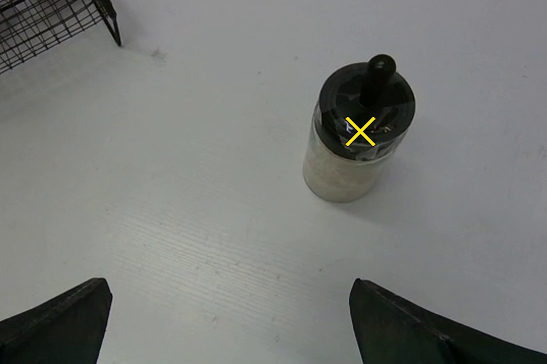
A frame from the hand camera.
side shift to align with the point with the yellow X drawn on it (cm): right 8.3
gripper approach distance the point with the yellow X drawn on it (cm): 13.1
